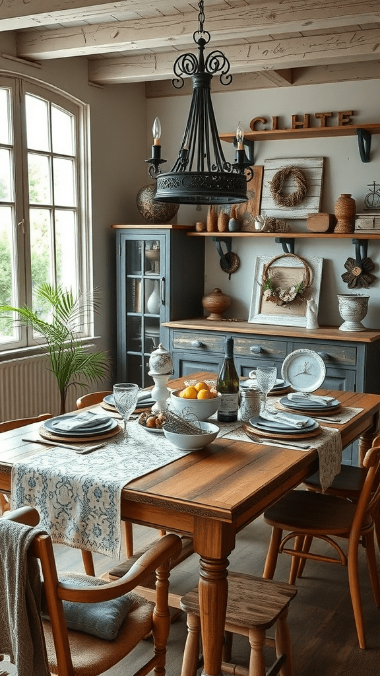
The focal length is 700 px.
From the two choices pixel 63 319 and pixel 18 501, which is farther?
pixel 63 319

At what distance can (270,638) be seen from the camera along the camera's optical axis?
7.98ft

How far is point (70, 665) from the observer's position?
170 cm

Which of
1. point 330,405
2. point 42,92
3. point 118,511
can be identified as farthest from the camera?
point 42,92

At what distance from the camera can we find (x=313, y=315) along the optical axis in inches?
191

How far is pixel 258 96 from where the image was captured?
5199 mm

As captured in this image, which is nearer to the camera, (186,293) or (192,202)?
(192,202)

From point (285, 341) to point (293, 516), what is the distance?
2.05 metres

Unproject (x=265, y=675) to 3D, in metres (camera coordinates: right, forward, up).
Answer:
(0.23, 2.16, -1.03)

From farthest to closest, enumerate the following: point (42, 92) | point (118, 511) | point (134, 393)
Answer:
point (42, 92), point (134, 393), point (118, 511)

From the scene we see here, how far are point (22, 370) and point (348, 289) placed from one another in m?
2.32

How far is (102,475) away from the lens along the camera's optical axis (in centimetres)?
215

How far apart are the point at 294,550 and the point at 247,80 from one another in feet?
11.8

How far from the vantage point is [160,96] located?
5594 millimetres

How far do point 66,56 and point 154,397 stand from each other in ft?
8.49

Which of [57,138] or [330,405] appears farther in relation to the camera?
[57,138]

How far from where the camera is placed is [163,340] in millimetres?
5176

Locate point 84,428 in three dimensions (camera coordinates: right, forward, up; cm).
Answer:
(-38, 256, -33)

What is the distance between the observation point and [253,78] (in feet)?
16.9

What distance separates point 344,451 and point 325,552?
121 centimetres

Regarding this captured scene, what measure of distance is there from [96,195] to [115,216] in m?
0.28

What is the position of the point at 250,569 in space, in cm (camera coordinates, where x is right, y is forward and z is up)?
(28, 322, -106)

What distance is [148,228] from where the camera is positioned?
516cm
